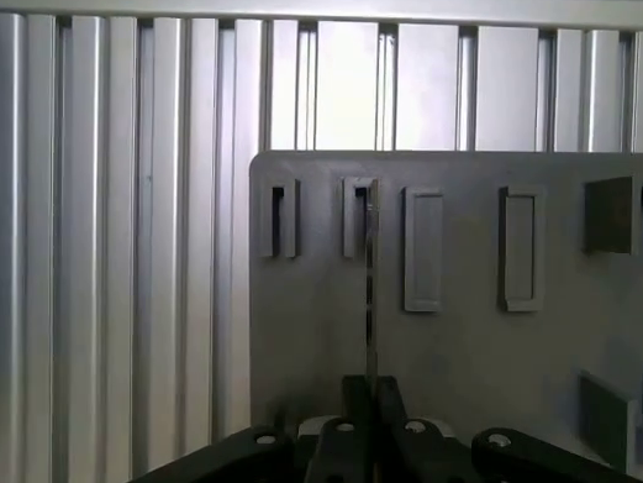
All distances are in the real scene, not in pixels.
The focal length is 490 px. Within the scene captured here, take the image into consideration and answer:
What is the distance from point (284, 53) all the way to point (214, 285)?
0.120m

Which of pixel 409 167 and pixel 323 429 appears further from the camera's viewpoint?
pixel 409 167

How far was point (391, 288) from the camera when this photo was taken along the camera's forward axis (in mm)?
233

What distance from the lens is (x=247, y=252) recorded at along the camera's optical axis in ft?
0.785

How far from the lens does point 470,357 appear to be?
0.233 metres

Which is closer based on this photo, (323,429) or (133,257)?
(323,429)

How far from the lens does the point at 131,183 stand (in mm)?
241

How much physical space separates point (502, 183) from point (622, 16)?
105 millimetres

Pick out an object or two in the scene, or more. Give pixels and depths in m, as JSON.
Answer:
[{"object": "grey fixture plate", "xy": [481, 348], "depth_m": 0.233}, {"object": "narrow slot holder", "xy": [358, 218], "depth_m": 0.225}]

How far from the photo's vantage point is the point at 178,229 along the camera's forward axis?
0.241m

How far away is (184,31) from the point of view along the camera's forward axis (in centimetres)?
24.0

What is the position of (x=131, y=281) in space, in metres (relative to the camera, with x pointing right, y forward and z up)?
(-0.094, 0.241, -0.020)

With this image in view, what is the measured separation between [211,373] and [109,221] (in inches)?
3.56

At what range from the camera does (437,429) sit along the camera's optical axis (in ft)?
0.357

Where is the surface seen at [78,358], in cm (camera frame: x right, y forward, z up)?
(-12.1, 24.2, -5.8)

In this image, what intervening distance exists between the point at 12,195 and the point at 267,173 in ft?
0.430

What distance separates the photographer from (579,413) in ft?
0.762
